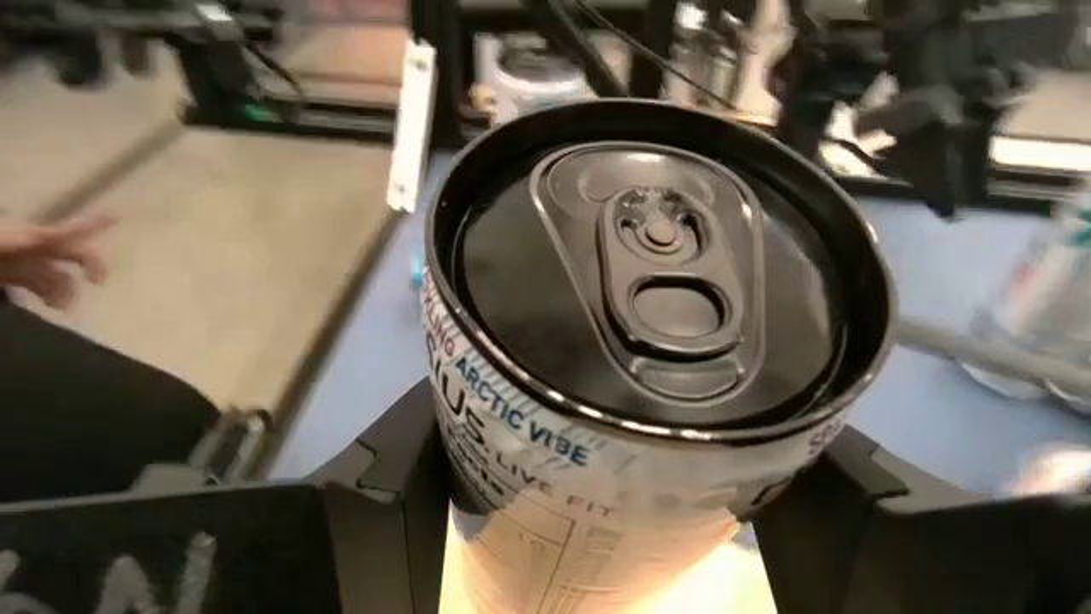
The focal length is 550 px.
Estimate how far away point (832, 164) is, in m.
0.550
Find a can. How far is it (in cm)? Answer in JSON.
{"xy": [660, 301], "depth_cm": 7.4}
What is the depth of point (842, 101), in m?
0.497
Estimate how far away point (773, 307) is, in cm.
7.6
